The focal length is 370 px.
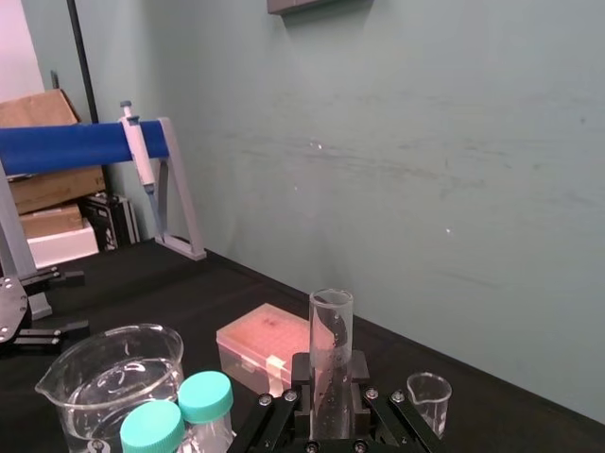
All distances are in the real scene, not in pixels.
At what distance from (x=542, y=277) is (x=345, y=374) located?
60.0cm

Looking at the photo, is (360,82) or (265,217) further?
(265,217)

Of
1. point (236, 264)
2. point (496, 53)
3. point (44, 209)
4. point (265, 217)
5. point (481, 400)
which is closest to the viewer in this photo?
point (481, 400)

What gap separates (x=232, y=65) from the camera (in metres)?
1.007

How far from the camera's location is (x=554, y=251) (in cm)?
59.3

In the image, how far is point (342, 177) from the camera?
2.798ft

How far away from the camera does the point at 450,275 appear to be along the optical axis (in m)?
0.731

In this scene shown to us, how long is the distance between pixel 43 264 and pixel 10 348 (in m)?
1.482

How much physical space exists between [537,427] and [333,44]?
2.411ft

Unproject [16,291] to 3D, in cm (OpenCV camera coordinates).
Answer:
(-29.8, 6.0, 37.9)

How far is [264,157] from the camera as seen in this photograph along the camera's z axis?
1.020 meters

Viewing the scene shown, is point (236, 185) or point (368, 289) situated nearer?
point (368, 289)

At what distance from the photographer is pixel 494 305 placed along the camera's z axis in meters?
0.685

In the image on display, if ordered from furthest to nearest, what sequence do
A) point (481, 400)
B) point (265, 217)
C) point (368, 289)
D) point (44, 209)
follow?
point (44, 209), point (265, 217), point (368, 289), point (481, 400)

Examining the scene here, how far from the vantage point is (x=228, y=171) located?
1151 mm

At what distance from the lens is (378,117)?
74.7cm

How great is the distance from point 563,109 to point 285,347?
0.519 meters

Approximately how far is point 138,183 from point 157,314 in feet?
4.085

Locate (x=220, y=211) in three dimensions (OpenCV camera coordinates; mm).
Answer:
(-286, -69, 1245)

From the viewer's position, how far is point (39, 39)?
208.5 centimetres

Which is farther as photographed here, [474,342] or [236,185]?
[236,185]

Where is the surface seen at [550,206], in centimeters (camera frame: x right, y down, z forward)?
(38.4, -4.2, 58.1)

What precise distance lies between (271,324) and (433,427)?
19.8cm
